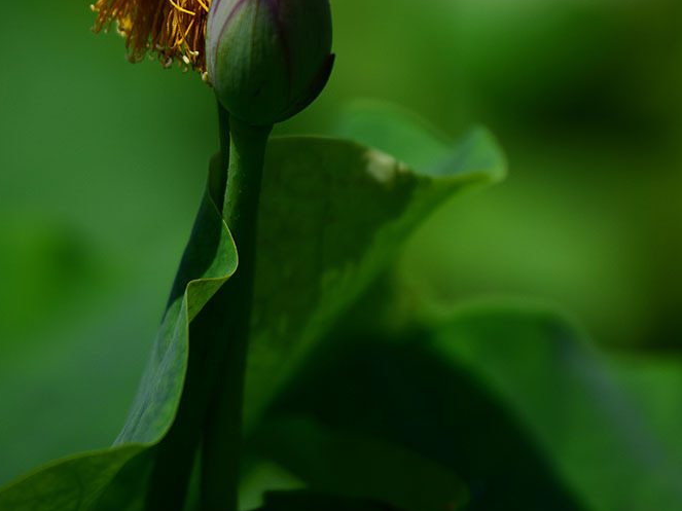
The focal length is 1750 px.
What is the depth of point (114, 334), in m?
0.594
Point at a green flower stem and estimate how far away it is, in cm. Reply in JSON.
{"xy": [191, 395], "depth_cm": 41.1}
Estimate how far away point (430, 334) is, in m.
0.563
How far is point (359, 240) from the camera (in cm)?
44.5
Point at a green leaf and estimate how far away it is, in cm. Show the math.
Position in the image: (343, 228)
Edge pixels: (245, 403), (423, 128)
Apparent size = sqrt((423 - 245)^2 + (403 - 128)^2) = 328 px
Physical size ≈ 8.3 cm
Depth = focal length * physical size / apparent size = 1750 * 8.3 / 328 = 44.3 cm
